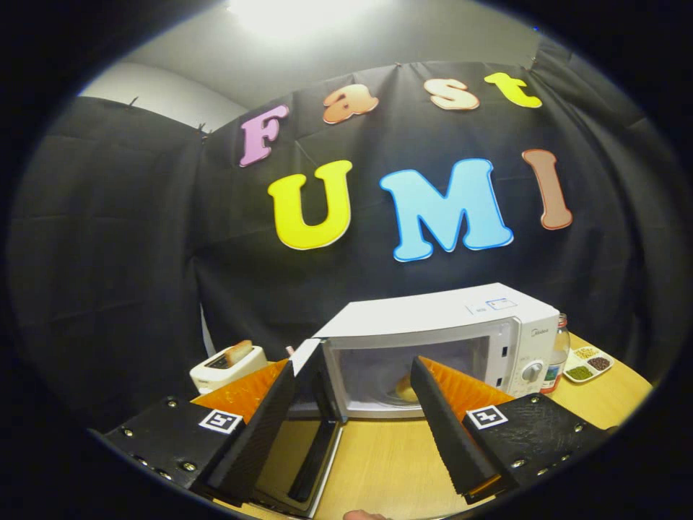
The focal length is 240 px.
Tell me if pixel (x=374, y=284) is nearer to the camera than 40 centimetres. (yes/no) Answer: No.
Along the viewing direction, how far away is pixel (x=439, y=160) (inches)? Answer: 24.2
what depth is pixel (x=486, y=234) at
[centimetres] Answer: 57.5
